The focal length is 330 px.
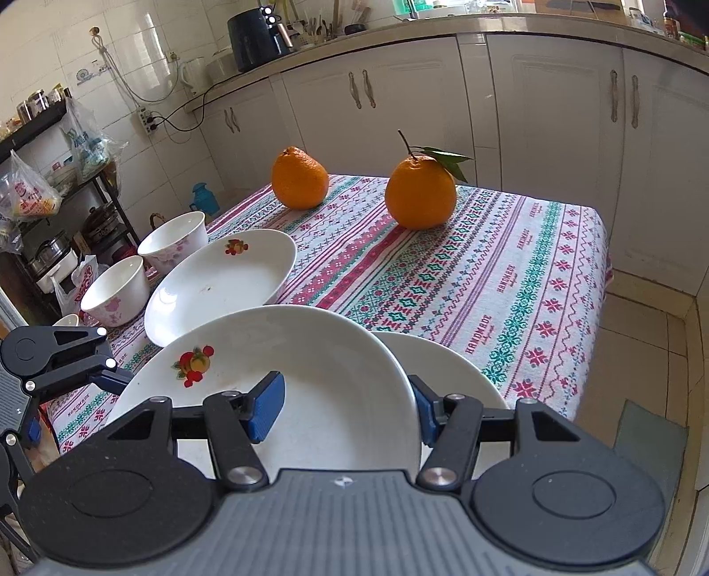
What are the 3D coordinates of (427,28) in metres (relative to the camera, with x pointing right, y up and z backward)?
(0.234, 0.765, -0.654)

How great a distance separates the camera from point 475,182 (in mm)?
964

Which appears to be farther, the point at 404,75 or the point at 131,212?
the point at 131,212

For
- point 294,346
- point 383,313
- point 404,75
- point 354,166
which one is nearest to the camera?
point 294,346

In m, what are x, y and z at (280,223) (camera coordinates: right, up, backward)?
(-0.091, 0.116, -0.462)

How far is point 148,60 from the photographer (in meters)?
1.26

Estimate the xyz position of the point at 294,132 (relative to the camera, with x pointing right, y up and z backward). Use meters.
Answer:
(-0.212, 0.749, -1.293)

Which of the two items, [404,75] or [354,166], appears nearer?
[404,75]

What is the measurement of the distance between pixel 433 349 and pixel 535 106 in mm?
884

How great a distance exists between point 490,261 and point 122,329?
44.8 cm

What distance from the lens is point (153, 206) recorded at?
1.62 metres

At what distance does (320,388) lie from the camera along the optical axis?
0.16 meters

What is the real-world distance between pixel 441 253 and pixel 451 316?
88 millimetres

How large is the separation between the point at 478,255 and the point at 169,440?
0.31 m

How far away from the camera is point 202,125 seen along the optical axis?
163.4cm

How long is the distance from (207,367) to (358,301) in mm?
152

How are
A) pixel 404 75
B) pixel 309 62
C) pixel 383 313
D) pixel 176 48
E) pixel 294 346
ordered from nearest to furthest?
pixel 294 346 < pixel 383 313 < pixel 404 75 < pixel 309 62 < pixel 176 48

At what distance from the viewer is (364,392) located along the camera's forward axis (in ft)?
0.47

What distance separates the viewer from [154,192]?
63.11 inches

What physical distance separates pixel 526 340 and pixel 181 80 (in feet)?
6.96

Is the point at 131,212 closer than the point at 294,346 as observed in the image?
No

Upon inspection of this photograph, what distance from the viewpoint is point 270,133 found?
4.548ft

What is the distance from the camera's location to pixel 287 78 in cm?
108.9
